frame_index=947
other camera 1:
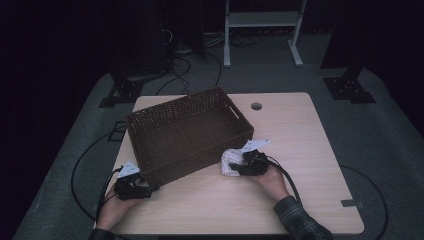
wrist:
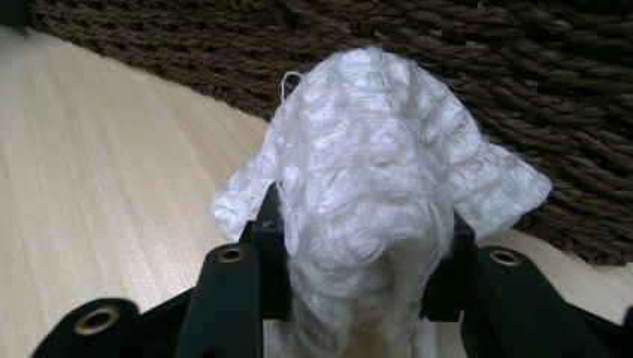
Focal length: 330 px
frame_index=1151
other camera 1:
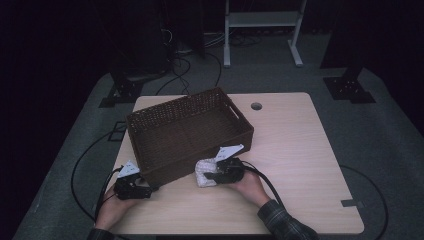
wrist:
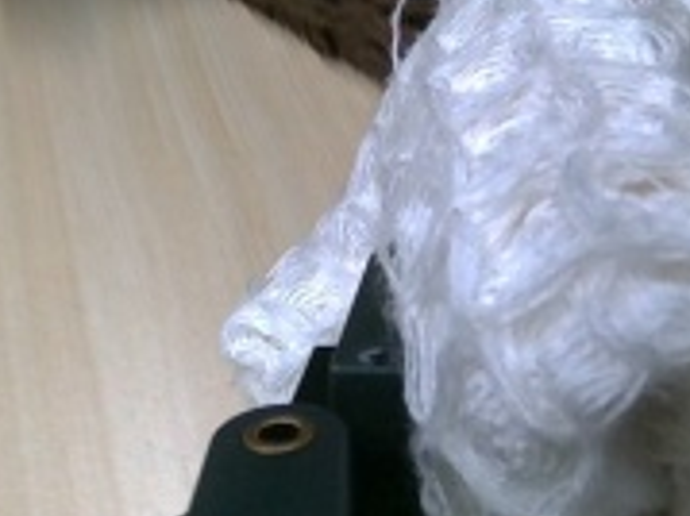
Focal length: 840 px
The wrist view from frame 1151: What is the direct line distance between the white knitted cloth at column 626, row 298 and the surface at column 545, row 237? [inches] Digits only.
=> 0.3
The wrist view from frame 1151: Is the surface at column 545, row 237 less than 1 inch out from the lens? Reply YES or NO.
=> NO
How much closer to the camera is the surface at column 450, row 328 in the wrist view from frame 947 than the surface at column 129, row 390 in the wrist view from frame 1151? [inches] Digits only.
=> 2.8
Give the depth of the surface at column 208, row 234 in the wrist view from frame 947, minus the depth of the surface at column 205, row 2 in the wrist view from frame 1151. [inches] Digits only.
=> -3.4
